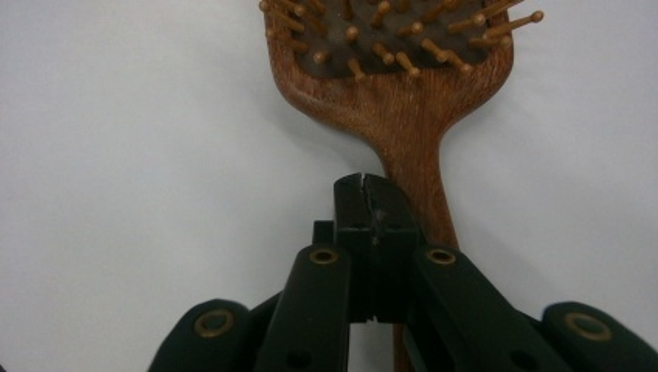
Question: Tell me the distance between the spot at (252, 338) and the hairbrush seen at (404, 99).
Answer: ~8.1 centimeters

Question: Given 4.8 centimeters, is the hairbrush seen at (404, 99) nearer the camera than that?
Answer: No

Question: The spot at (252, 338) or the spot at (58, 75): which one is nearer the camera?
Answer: The spot at (252, 338)

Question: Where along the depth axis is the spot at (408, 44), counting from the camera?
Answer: ~10.4 centimeters

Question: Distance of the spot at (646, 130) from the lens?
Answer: ~12.1 centimeters

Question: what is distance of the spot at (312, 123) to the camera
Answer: ~12.0 centimeters

